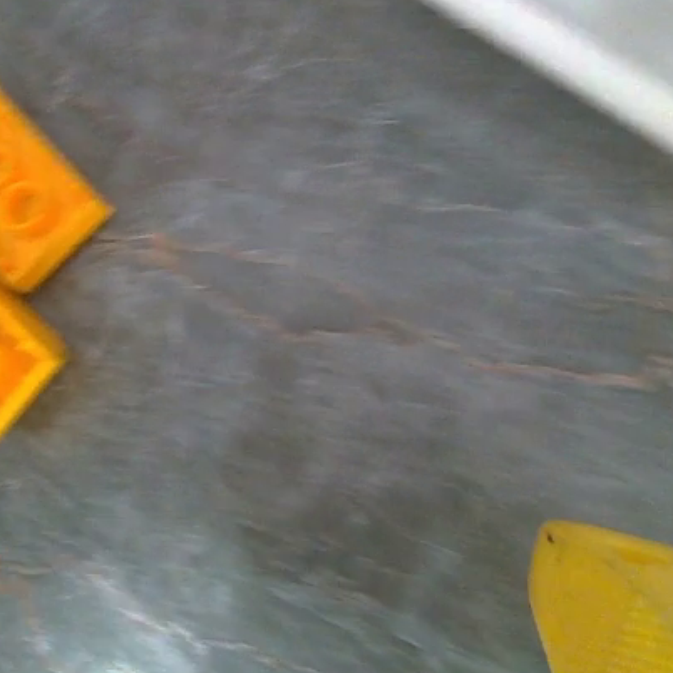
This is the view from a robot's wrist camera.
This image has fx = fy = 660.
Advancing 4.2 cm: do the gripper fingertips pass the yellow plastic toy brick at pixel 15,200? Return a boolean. false
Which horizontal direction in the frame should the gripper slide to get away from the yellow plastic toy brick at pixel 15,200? right
